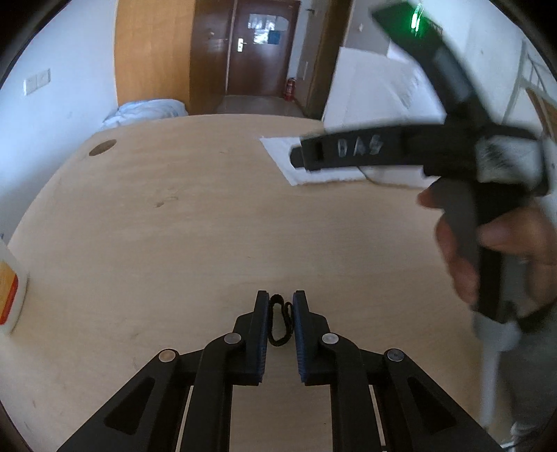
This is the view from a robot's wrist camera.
distance from camera to the point at (159, 263) (centimetres)?
13.8
If I'm looking through this camera, how far away is the point at (283, 169) (centimetres)?
22.9
distance from the point at (265, 307) to the point at (139, 164) (centimetres)?
24.2
Say the depth of the point at (139, 164). Measure in centimetres.
21.5
am i right that the point at (166, 131) is further from camera than the point at (192, 380)
Yes.
depth of the point at (265, 307)
Measure in centimetres.
10.2
Depth to the point at (200, 318), please. Measure in centimetres.
11.9
